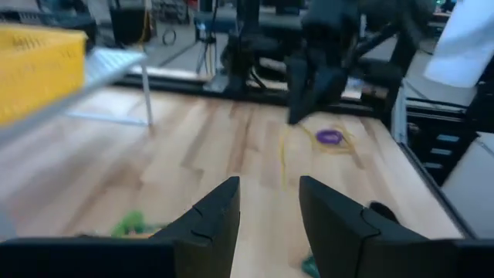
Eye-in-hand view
Input: left shift needed to align gripper with the yellow basket at (x=42, y=51)?
Output: Yes.
Input: Teleop check: in the wrist view, should I jog up or down to line up with the yellow basket at (x=42, y=51), and how far? Answer in inches. No need to be exact.
Output: 2 up
Input: At what distance from the camera does the yellow basket at (x=42, y=51) appear? Answer in inches. No need to be exact. Digits only.
Output: 9
